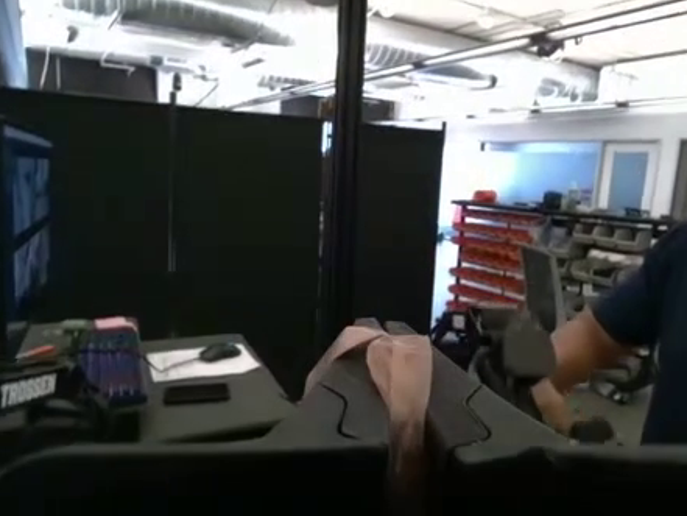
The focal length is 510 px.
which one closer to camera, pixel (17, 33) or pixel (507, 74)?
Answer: pixel (17, 33)
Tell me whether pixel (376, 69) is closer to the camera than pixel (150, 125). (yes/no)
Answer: no
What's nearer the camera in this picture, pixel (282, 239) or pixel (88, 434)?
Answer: pixel (88, 434)
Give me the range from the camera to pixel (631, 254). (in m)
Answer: approx. 3.05 meters
